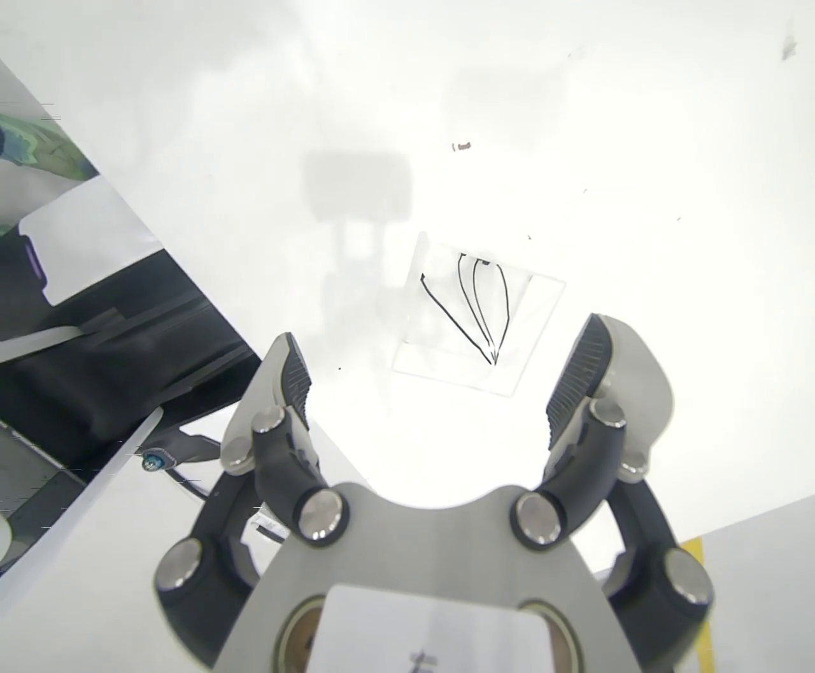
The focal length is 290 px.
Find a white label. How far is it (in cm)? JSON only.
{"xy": [369, 629], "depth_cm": 4.2}
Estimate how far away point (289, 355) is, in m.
0.11
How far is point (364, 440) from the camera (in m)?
0.27
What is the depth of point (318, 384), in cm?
24.5
